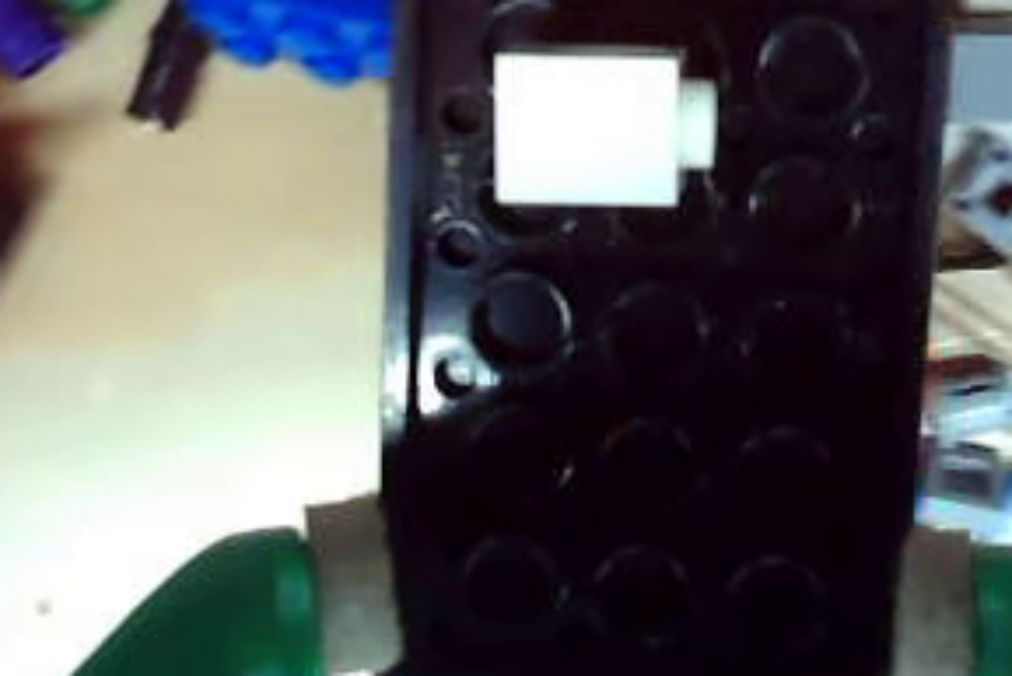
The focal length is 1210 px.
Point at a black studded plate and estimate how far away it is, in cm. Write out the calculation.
Position in the image: (646, 404)
Opposite edges: (390, 300), (921, 336)
Apparent size = sqrt((921 - 390)^2 + (336 - 300)^2) = 532 px
Physical size: about 5.2 cm
Depth = focal length * physical size / apparent size = 1210 * 5.2 / 532 = 11.8 cm
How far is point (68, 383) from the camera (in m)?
0.177
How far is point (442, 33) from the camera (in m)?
0.118
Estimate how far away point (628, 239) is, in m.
0.117
